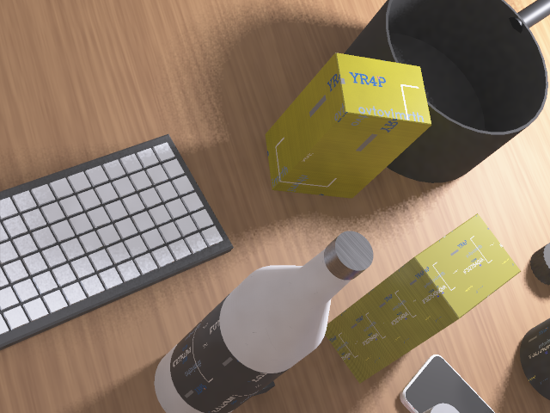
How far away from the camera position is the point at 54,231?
1035 millimetres

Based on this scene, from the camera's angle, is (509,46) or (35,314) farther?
(509,46)

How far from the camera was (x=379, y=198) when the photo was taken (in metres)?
1.235

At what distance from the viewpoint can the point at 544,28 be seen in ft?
4.829

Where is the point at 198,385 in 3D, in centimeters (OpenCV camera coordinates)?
(-6.3, 14.7, 96.2)

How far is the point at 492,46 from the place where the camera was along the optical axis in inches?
52.03

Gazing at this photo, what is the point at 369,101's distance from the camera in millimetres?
1071

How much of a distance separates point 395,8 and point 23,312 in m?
0.553

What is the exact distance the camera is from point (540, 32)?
4.810ft

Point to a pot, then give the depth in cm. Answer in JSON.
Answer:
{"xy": [462, 77], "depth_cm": 136.4}

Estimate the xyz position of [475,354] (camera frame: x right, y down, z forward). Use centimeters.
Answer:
(20.6, 15.1, 119.8)

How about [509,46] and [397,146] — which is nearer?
[397,146]

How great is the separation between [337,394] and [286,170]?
0.223 meters

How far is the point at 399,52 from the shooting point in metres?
1.337

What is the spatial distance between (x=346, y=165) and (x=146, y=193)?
20.0 cm

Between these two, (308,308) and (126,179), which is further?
(126,179)

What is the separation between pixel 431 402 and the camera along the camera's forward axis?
3.736ft

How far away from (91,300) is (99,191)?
4.24 inches
